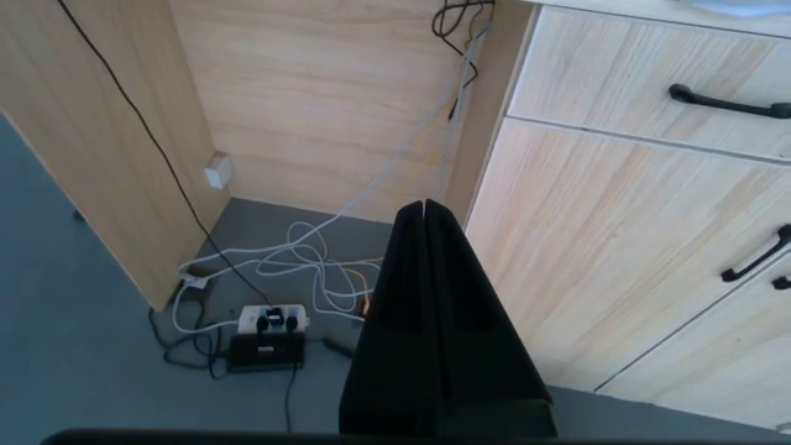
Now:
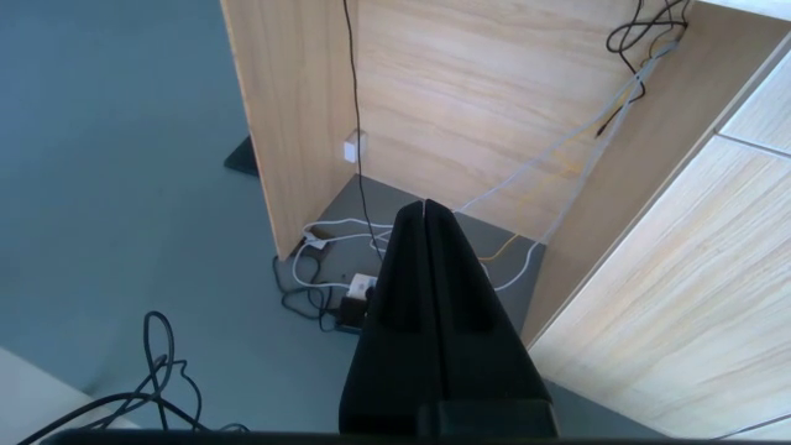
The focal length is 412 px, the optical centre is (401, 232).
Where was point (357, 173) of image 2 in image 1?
[233, 197]
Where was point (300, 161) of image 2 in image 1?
[147, 202]
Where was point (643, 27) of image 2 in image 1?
[459, 9]
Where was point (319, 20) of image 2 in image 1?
[119, 46]
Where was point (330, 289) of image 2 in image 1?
[219, 330]
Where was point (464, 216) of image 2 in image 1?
[347, 219]
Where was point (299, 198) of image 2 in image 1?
[160, 241]
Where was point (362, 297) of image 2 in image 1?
[254, 330]
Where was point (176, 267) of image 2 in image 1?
[27, 349]
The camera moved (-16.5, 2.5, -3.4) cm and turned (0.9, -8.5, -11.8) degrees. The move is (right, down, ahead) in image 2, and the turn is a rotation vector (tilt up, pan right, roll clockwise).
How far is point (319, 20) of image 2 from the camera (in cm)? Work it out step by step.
Same point in image 1: (119, 46)
Lens distortion: small
Without the rotation = (119, 46) rotated by (-0.9, 8.5, 11.8) degrees = (240, 24)
Shift in x = 240 - 319 = -79 px
Pixels from centre = 240 - 401 = -161 px
Depth = (focal length * move right - pixels from centre * move ahead) / shift = (412 * (-16.5) - (-161) * (-3.4)) / (-79) = (-6798 - 547.4) / (-79) = -7345.4 / (-79) = 93.0 cm
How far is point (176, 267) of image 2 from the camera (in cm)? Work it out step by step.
Same point in image 1: (27, 349)
Lens distortion: small
Without the rotation = (27, 349) rotated by (-0.9, 8.5, 11.8) degrees = (111, 278)
Shift in x = 111 - 176 = -65 px
Pixels from centre = 111 - 401 = -290 px
Depth = (focal length * move right - pixels from centre * move ahead) / shift = (412 * (-16.5) - (-290) * (-3.4)) / (-65) = (-6798 - 986) / (-65) = -7784 / (-65) = 119.8 cm
